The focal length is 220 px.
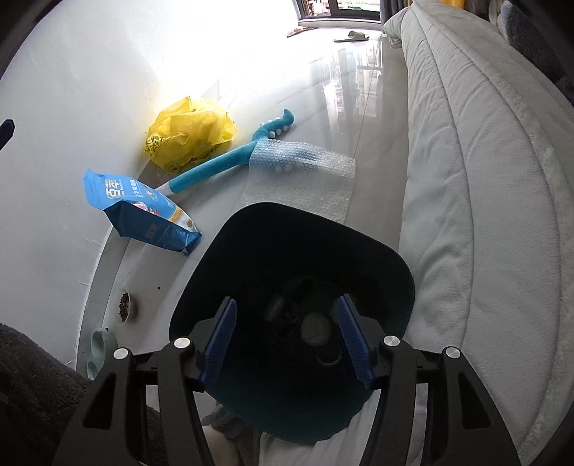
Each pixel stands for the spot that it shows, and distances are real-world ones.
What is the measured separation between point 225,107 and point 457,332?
1.070 metres

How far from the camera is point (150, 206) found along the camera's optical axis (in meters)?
0.438

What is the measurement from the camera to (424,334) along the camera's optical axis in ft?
0.373

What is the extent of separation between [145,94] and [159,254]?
59.9cm

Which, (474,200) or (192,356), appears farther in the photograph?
(474,200)

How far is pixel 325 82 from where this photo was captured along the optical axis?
75.6 cm

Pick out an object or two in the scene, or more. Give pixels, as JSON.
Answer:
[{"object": "pale green double dish", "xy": [100, 353]}]

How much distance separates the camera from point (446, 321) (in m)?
0.097

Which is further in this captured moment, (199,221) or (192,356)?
(199,221)

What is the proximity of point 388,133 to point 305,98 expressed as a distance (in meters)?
0.365

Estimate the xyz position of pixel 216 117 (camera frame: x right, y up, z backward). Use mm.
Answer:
(-235, 413, -625)

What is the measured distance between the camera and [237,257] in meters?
0.273

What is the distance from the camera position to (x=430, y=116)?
0.592 feet

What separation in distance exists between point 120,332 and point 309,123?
38.86 inches

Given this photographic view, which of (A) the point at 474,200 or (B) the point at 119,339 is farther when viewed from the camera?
(B) the point at 119,339

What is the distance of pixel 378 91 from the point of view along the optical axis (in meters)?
0.671

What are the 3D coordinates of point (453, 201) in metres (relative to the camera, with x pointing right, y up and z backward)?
(0.119, 0.028, -0.124)

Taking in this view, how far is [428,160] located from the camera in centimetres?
18.6
